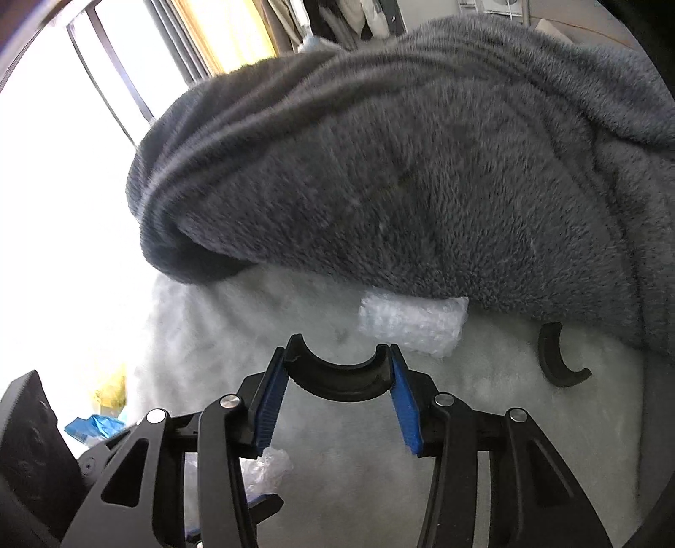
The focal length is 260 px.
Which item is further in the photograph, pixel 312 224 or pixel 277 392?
pixel 312 224

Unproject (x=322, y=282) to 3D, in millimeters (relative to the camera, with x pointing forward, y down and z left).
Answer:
(227, -2, 12)

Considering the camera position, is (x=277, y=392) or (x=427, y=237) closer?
(x=277, y=392)

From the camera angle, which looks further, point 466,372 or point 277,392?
point 466,372

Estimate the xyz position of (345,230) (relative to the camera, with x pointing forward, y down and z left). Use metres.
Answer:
(0.147, -0.031, -0.005)

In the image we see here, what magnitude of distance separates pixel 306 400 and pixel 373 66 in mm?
257

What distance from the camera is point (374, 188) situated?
0.135m

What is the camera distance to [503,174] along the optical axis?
113 millimetres

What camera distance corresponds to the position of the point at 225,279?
0.264 meters

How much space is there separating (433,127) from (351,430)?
191 mm

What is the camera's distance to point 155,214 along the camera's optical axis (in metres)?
0.161

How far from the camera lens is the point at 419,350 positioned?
0.149m

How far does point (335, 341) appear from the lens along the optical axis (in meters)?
0.188

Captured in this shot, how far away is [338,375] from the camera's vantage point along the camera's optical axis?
0.362 ft

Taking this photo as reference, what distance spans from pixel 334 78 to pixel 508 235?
6.68 inches

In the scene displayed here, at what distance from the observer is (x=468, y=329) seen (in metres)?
0.162

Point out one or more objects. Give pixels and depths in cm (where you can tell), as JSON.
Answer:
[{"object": "grey blanket", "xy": [422, 168], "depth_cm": 12.8}, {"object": "black half-ring", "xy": [339, 381]}]

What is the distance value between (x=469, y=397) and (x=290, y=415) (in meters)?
0.118
